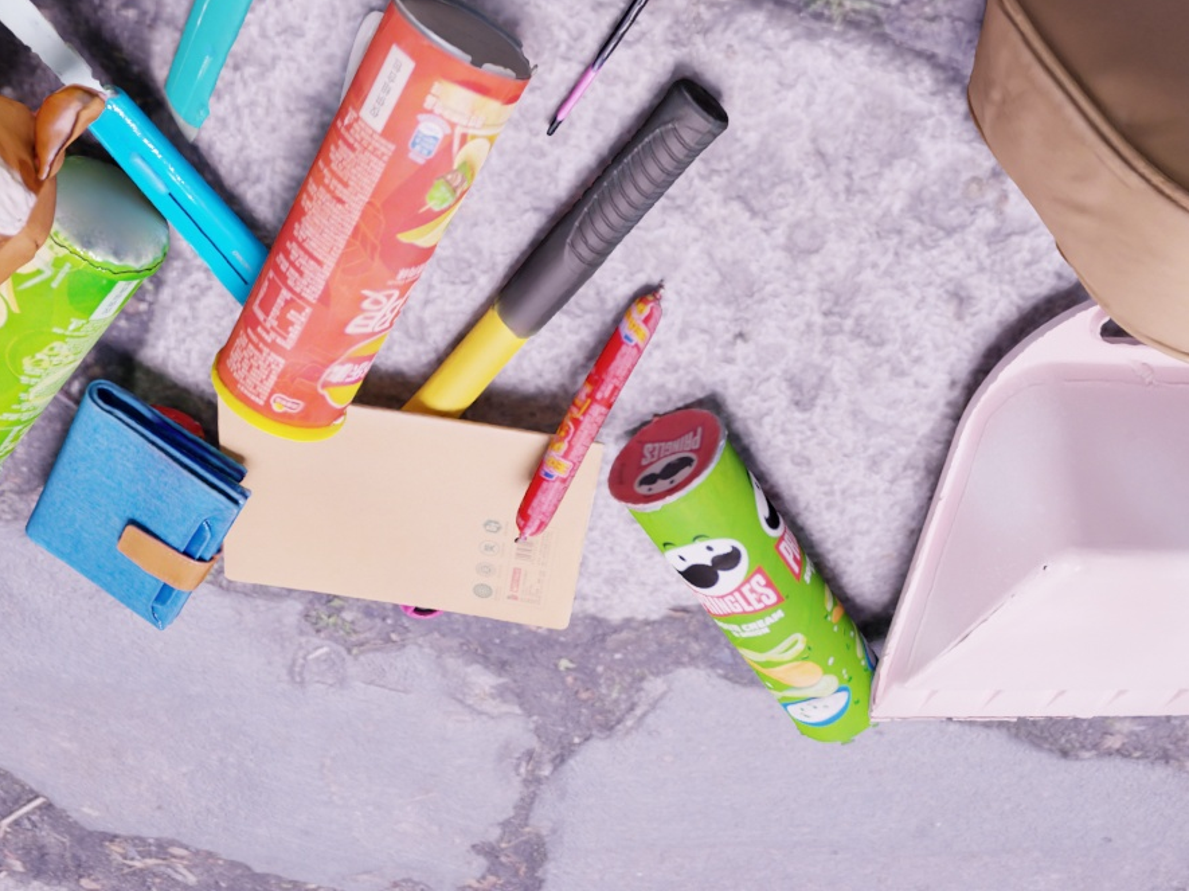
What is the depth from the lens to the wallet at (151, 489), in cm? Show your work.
Edge pixels: (60, 448), (220, 552)
True size across the line of sight ~ 10.7 cm
Size in pixels = sqrt((220 - 60)**2 + (552 - 448)**2) = 191 px
Focal length ~ 1230 px
Distance = focal length * true size / size in pixels = 1230 * 10.7 / 191 = 68.9 cm
